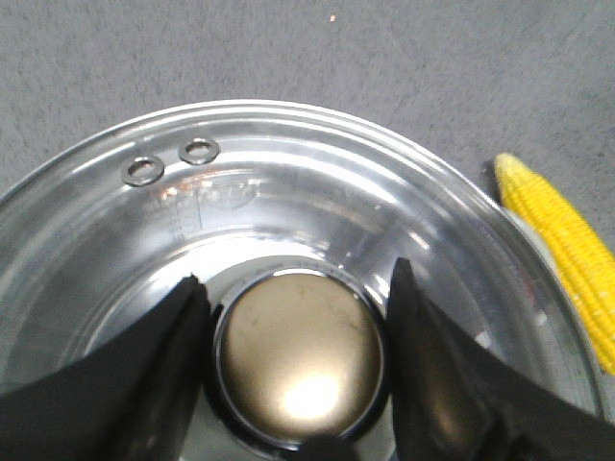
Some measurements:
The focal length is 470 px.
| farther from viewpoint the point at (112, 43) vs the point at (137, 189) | point at (112, 43) |
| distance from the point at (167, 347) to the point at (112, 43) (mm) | 408 |
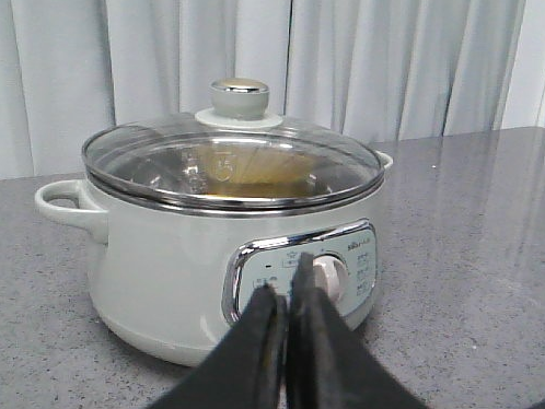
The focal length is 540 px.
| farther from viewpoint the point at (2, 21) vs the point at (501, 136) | point at (501, 136) |
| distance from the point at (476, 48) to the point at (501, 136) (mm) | 198 |
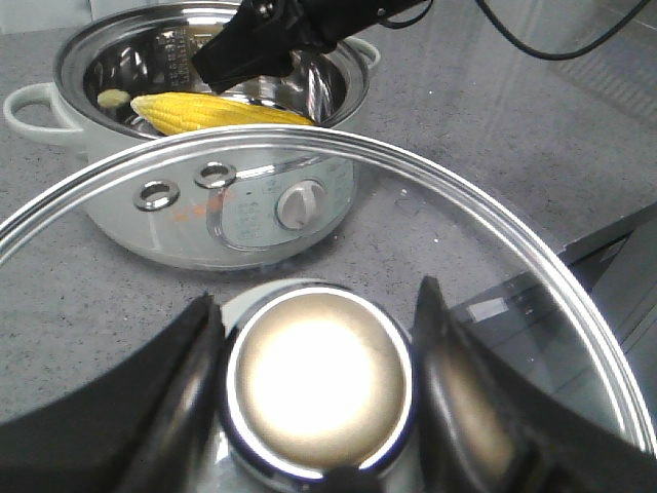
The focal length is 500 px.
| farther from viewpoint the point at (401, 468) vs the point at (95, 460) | point at (401, 468) |
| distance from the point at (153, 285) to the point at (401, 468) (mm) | 343 |
